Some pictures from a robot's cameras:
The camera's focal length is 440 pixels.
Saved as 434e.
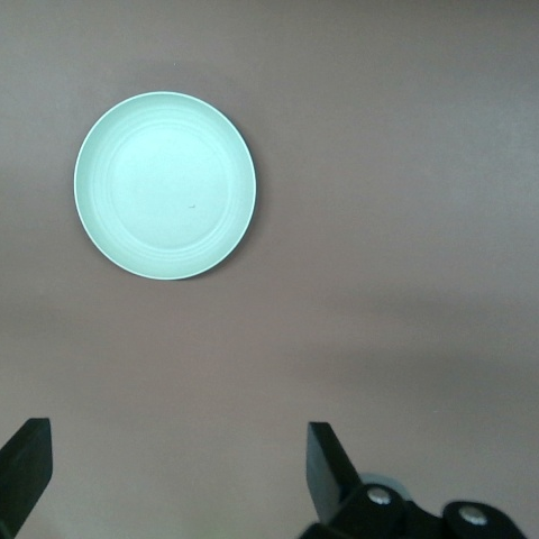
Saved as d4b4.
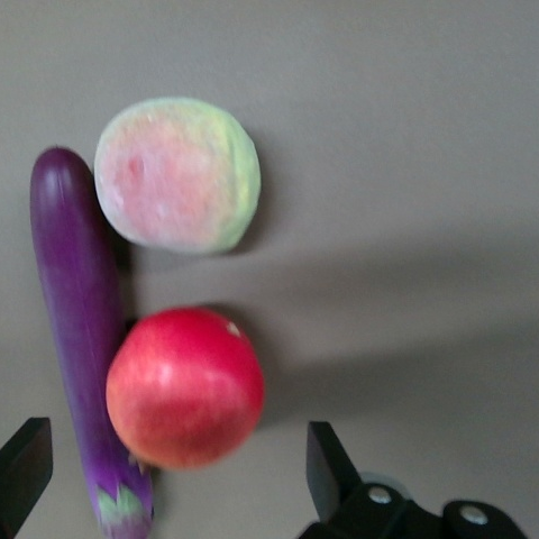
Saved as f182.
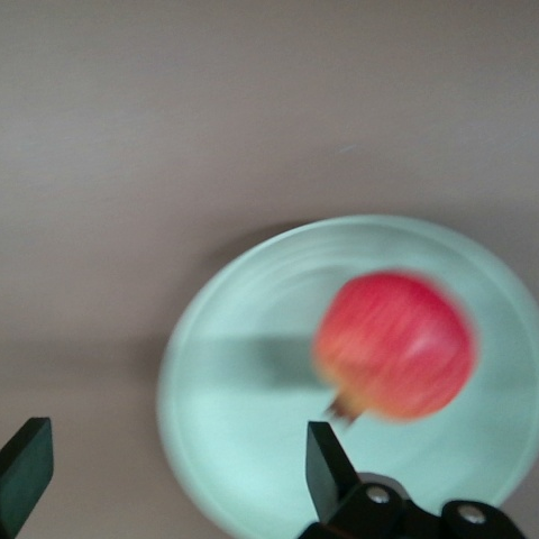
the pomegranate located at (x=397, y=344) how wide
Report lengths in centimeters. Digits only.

7.9

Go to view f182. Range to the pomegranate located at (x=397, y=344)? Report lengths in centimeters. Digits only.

20.5

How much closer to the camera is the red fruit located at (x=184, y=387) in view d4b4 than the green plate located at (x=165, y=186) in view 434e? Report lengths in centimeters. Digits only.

36.9

